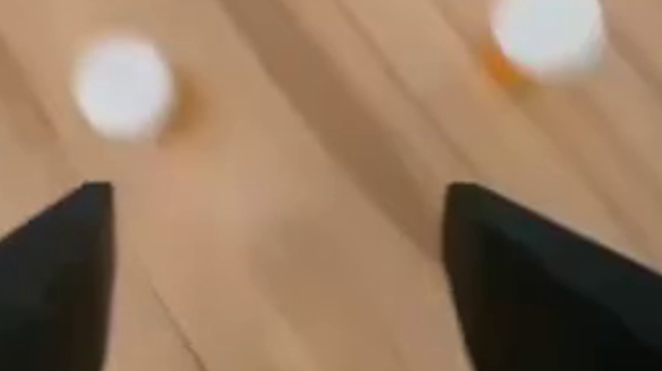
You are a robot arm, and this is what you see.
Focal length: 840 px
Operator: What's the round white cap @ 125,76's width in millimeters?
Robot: 47 millimeters.
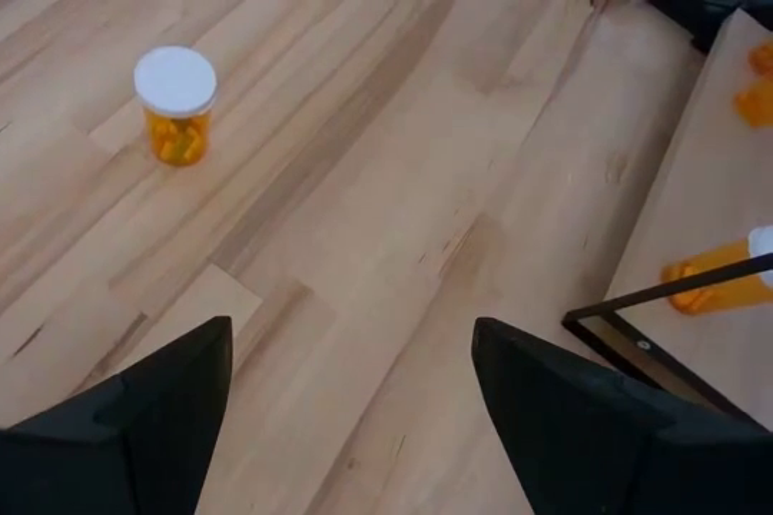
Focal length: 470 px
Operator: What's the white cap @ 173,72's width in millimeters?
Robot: 45 millimeters.
